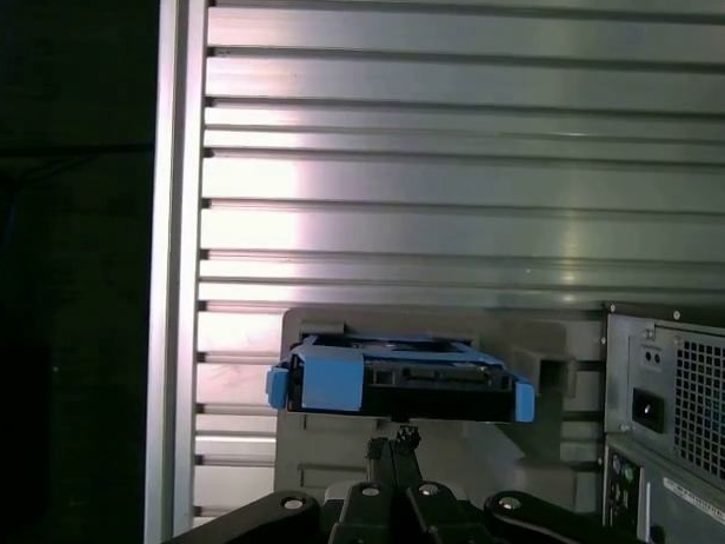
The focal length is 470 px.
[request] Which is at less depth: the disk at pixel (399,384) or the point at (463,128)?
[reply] the disk at pixel (399,384)
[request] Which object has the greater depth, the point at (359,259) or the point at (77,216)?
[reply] the point at (77,216)
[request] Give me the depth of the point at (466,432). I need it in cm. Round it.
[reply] 35 cm
